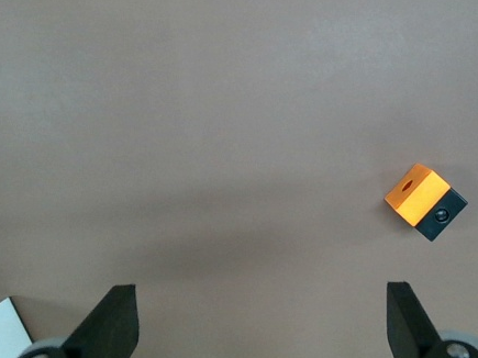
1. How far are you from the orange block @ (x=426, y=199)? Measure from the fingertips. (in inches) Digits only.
16.8
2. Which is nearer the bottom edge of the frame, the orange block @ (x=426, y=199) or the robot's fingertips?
the robot's fingertips
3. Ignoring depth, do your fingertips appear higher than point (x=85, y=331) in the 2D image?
yes
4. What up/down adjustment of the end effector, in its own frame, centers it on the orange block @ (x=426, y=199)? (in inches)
down: 2.6
